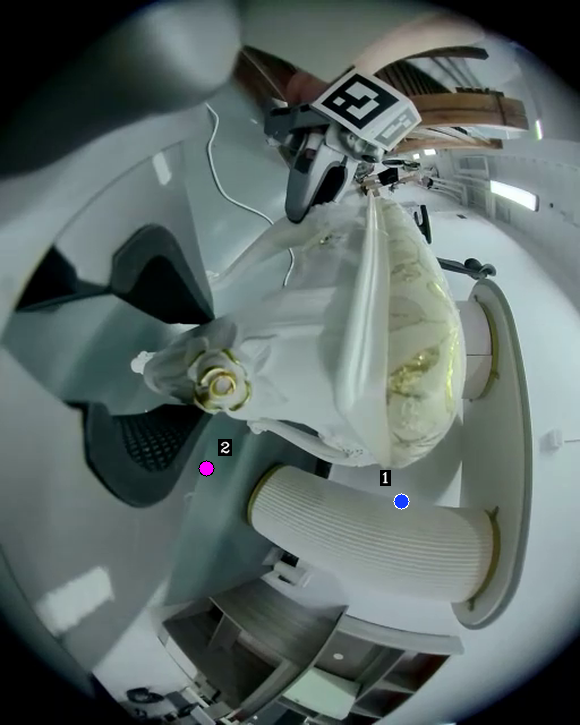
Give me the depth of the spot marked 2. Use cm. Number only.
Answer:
39
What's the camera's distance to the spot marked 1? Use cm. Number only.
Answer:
39
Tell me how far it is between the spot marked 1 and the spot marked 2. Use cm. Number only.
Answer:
59
